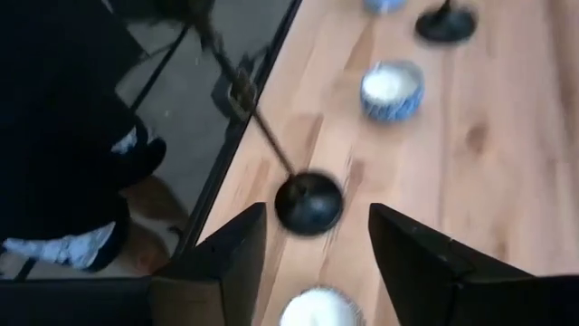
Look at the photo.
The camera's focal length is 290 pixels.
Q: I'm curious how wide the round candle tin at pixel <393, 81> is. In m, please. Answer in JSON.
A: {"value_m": 0.061}
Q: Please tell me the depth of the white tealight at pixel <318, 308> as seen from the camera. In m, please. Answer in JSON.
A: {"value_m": 0.211}
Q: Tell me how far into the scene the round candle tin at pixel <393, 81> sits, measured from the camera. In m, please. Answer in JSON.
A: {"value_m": 0.294}
